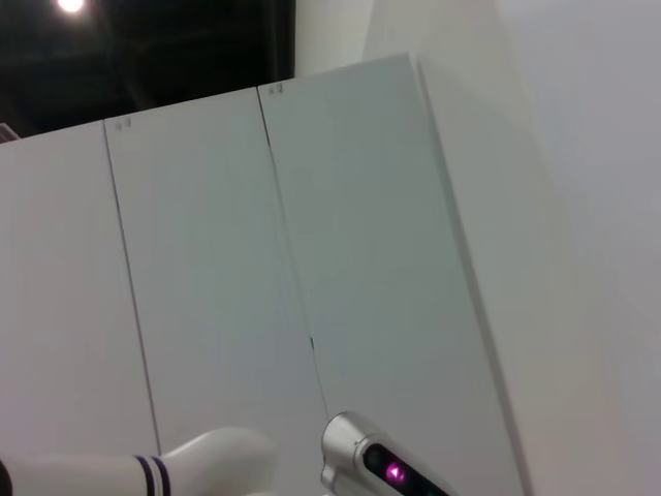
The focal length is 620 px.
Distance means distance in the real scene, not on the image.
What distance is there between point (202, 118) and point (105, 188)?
0.928ft

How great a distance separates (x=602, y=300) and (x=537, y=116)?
0.951ft

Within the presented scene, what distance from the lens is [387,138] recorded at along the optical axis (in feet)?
4.853

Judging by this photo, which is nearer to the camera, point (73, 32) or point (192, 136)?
point (192, 136)

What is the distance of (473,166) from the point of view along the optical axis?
1.283 meters

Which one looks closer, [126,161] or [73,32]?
[126,161]

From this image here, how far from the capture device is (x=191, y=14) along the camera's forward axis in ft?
14.127

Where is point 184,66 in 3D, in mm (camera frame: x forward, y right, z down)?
(4663, -1136, -1367)

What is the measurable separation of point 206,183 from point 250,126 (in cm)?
17.2

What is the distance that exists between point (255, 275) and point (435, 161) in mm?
498

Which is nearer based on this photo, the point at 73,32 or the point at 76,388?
the point at 76,388

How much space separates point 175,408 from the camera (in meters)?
1.431

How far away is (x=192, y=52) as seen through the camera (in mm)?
4554

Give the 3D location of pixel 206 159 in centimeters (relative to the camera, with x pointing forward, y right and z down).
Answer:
(148.9, -31.3, -21.7)

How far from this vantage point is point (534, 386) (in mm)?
1211

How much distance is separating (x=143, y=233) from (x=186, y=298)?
0.612 feet

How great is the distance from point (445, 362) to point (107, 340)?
77.5 centimetres

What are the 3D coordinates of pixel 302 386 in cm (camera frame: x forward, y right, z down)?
(141.8, -8.1, 30.8)

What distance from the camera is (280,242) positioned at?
1.463 metres

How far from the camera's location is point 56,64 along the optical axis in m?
4.366

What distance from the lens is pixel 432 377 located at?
140.4 cm
